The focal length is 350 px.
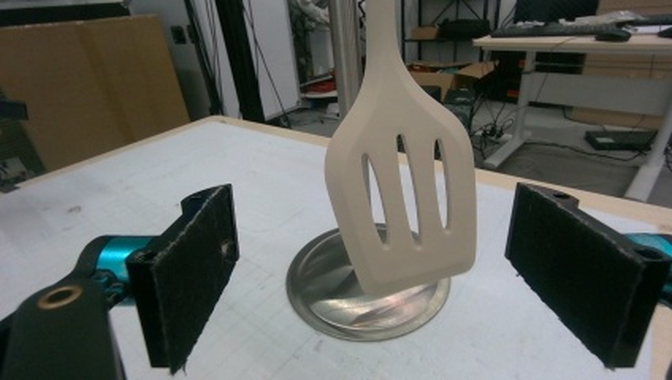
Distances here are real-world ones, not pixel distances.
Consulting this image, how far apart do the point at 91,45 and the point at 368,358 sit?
2020mm

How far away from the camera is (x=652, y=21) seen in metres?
1.24

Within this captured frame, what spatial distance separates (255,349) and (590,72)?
80.80 inches

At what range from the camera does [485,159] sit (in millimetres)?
1847

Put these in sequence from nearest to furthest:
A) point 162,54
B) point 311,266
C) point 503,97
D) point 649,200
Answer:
1. point 311,266
2. point 649,200
3. point 162,54
4. point 503,97

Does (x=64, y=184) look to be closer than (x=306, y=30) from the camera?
Yes

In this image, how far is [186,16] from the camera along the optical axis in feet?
6.65

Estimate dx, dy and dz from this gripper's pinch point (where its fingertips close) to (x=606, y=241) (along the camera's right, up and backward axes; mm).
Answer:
(44, -4, 46)

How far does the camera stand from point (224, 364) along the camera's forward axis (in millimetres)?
250

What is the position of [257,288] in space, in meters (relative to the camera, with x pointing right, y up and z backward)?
(-0.072, -0.091, -0.314)

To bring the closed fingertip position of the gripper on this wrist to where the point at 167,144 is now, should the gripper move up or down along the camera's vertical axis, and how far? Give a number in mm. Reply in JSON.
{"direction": "up", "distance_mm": 95}

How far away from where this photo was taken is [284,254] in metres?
0.35

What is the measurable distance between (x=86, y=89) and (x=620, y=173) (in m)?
2.57

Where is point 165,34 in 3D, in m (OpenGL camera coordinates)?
(-1.069, 0.975, -2.147)

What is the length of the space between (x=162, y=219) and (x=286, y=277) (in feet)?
0.70

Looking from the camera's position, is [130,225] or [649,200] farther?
[649,200]

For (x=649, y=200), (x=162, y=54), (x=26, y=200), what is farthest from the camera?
(x=162, y=54)

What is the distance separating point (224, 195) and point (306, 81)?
313.4cm

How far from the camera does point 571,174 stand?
160.3 cm

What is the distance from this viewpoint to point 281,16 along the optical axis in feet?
8.03

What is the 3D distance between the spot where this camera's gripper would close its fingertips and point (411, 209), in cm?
29.3

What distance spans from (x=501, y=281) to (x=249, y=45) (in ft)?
4.90

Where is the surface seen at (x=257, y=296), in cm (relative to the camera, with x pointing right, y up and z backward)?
(-7.0, -9.6, -30.5)

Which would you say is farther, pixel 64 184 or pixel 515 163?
pixel 515 163

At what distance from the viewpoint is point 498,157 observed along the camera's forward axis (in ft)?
5.63

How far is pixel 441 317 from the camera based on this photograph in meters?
0.27

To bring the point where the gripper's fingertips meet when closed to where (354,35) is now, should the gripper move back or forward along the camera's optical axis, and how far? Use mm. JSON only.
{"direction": "forward", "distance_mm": 101}
